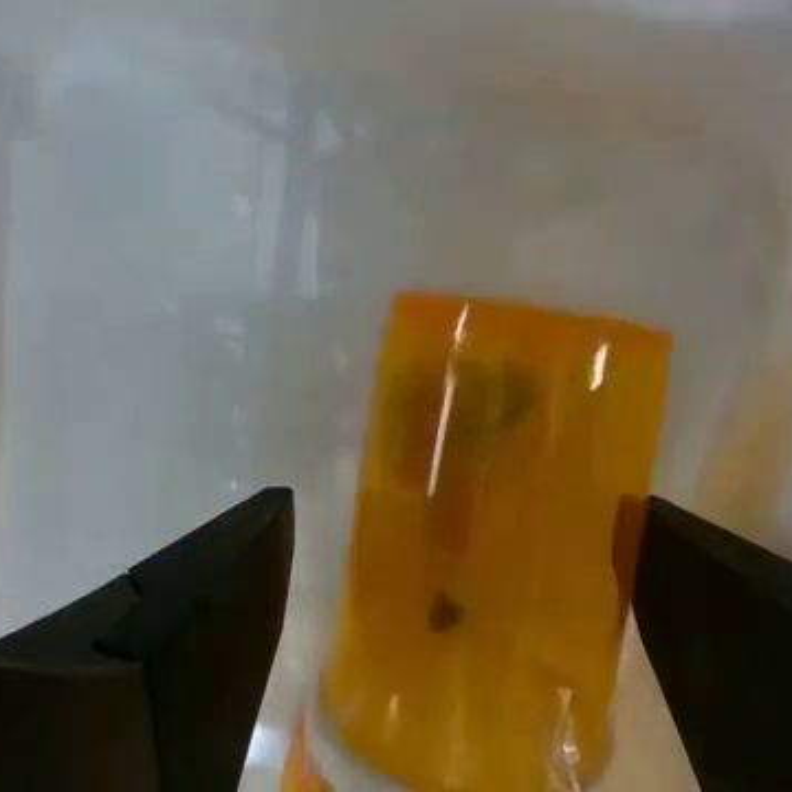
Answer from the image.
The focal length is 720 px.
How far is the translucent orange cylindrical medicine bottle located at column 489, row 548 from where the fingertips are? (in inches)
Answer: 0.4 inches
